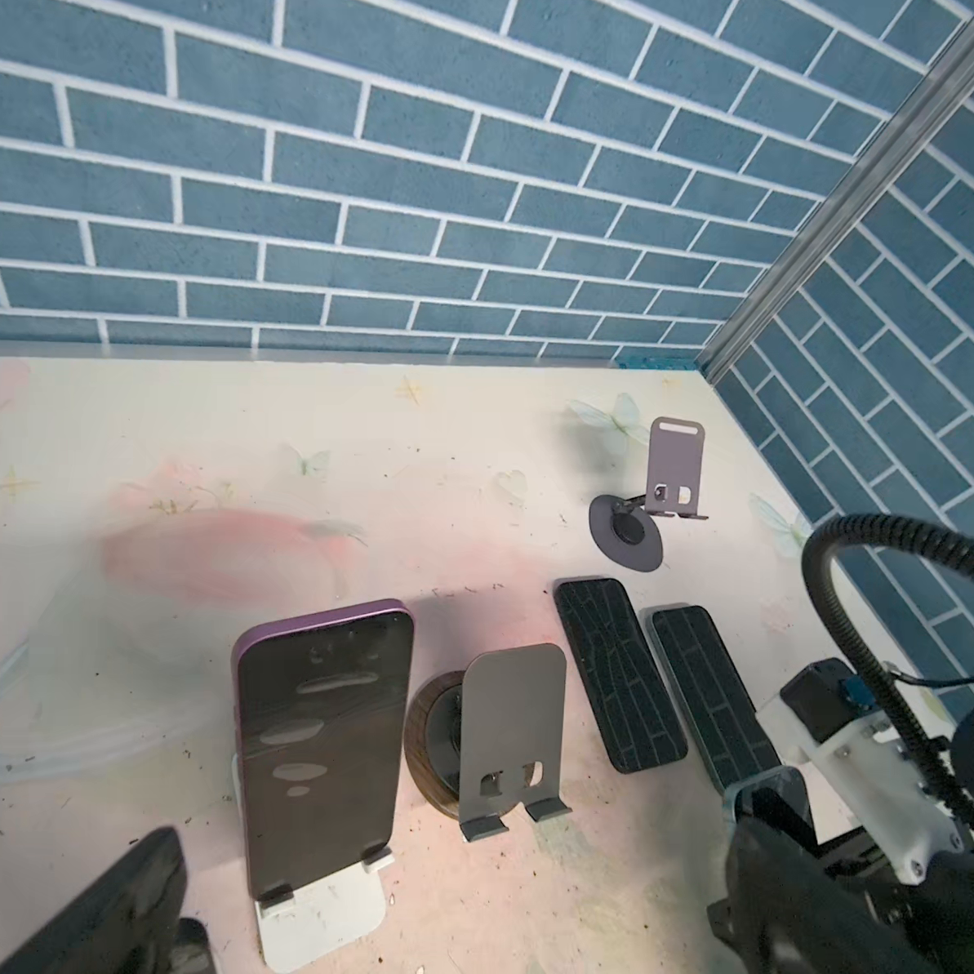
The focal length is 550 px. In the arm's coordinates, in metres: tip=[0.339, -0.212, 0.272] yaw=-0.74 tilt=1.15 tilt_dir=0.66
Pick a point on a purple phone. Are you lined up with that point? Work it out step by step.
Purple phone: at (320, 740)
Where the gripper would land if lowered vertically: (283, 923)
Error right in the picture ~ -0.009 m (measured parallel to the ground, though from here the point appears right of the landing spot)
Error up in the picture ~ 0.053 m
Picture right, in the arm's axes = (cos(yaw), sin(yaw)) = (cos(-0.74), sin(-0.74)) = (0.738, -0.674)
Picture up, in the arm's axes = (-sin(yaw), cos(yaw)) = (0.674, 0.738)
Move = error right * picture right + error up * picture up = -0.009 * (0.738, -0.674) + 0.053 * (0.674, 0.738) = (0.029, 0.045) m
Target = tip + move = (0.339, -0.212) + (0.029, 0.045) = (0.368, -0.167) m
Length of the move = sqrt(0.029**2 + 0.045**2) = 0.054 m
Lined up (within 0.02 m)? 0.054 >= 0.02, so no
